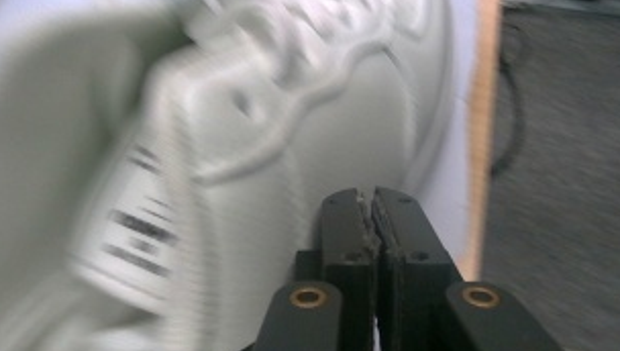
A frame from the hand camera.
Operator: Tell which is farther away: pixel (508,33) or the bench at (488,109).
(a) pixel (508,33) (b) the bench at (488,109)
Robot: a
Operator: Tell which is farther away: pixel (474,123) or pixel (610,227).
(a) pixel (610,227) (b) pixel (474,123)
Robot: a
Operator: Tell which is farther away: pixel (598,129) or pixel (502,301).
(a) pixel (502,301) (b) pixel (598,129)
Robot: b
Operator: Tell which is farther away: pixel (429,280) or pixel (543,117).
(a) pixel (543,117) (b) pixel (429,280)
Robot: a
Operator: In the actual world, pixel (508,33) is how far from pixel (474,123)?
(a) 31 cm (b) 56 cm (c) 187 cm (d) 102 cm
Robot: d
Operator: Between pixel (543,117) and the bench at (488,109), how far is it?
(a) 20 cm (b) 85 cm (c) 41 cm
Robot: b
